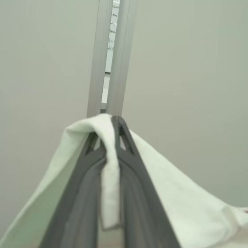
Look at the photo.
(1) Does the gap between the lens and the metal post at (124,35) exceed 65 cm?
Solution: nope
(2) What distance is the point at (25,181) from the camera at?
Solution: 44.1 cm
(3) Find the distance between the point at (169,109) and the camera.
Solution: 54.9 cm
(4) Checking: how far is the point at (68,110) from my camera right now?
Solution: 44.8 cm
